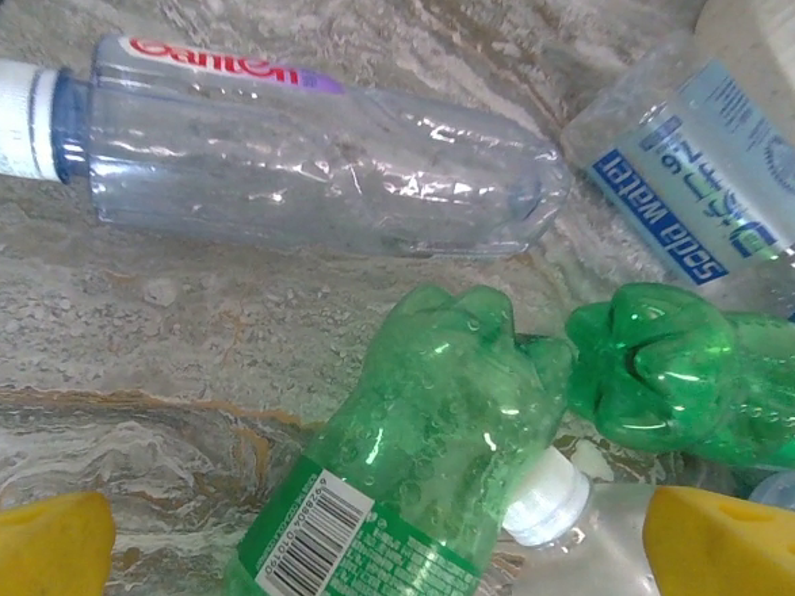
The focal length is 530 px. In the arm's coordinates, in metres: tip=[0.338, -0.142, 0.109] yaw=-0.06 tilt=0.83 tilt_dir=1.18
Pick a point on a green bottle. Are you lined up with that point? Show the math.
Green bottle: at (402, 469)
Spot straight below the gripper: (322, 515)
Error right in the picture ≈ 0.019 m
Error up in the picture ≈ 0.011 m
Picture right, in the arm's axes = (cos(yaw), sin(yaw)) = (cos(-0.06), sin(-0.06)) = (0.998, -0.060)
Picture up, in the arm's axes = (-sin(yaw), cos(yaw)) = (0.060, 0.998)
Move = error right × picture right + error up × picture up = 0.019 × (0.998, -0.060) + 0.011 × (0.060, 0.998) = (0.020, 0.010) m
Goal = tip + move = (0.338, -0.142) + (0.020, 0.010) = (0.358, -0.132) m
Distance to move = √(0.020² + 0.010²) = 0.022 m
Lined up (within 0.02 m)? 0.022 ≥ 0.02, so no
